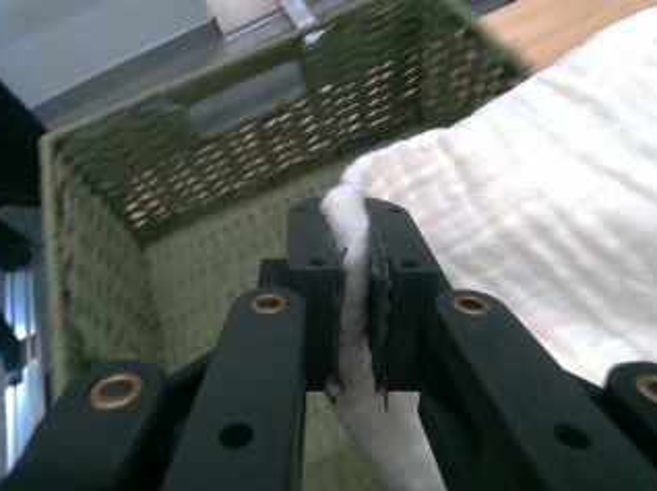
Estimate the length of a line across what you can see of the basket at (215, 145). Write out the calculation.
Real size: about 25.4 cm
Edge pixels: (48, 278), (525, 73)
Size in the image = sqrt((525 - 48)^2 + (278 - 73)^2) = 519 px
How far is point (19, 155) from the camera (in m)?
1.118
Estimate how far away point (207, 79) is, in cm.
28.6
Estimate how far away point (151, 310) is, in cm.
32.7
